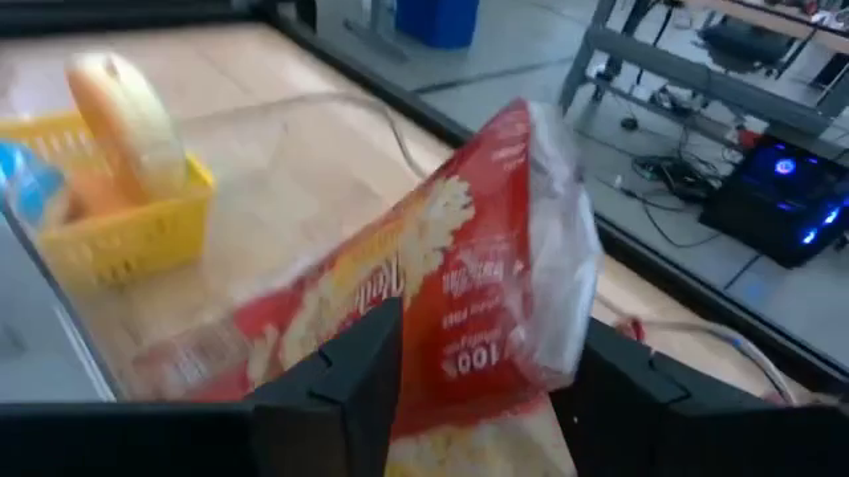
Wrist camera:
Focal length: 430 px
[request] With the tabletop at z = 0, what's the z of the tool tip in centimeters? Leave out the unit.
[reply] 13.1
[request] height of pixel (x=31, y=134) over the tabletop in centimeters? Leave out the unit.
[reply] 5.2
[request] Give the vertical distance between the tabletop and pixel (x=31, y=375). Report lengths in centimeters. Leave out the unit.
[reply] 0.0
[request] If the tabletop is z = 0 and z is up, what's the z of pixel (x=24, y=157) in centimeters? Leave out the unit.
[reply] 6.6
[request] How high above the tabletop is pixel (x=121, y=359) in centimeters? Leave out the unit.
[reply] 0.0
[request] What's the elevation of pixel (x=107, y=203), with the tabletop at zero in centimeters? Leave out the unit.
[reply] 3.3
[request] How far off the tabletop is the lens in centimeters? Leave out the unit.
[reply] 21.4
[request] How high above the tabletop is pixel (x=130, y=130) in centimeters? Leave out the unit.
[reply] 8.7
